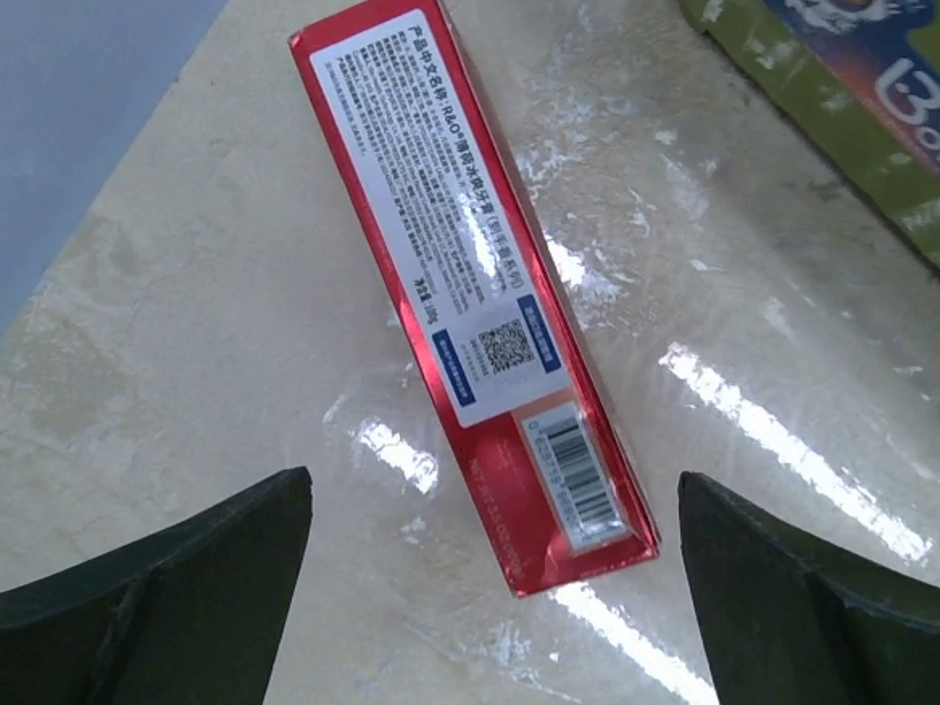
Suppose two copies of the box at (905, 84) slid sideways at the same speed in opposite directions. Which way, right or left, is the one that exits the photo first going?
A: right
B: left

A

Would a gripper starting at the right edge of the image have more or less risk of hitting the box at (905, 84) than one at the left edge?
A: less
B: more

B

